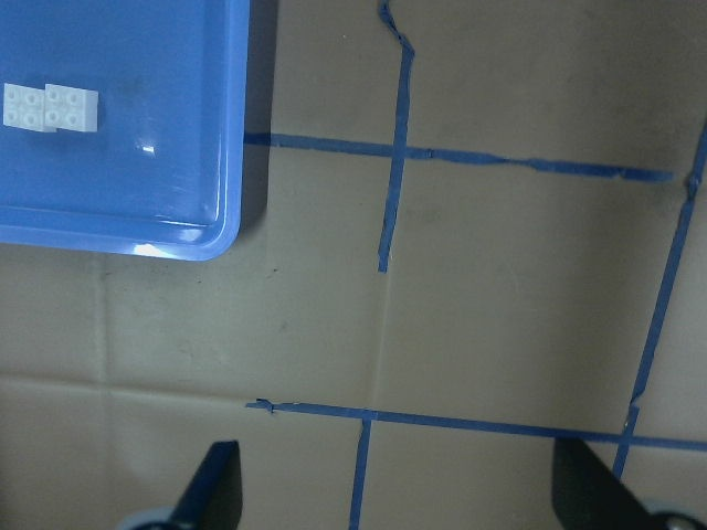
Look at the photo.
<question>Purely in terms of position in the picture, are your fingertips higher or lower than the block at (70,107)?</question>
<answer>lower</answer>
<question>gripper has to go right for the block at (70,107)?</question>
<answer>no</answer>
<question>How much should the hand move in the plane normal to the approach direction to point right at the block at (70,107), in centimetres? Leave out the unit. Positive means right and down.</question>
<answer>(-23.4, -15.8)</answer>
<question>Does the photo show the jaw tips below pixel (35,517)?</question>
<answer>no</answer>
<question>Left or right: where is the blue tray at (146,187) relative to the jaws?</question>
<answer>left</answer>
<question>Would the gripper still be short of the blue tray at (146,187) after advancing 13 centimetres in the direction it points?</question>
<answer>yes</answer>
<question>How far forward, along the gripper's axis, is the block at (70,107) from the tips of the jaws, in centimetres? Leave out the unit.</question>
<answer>25.0</answer>
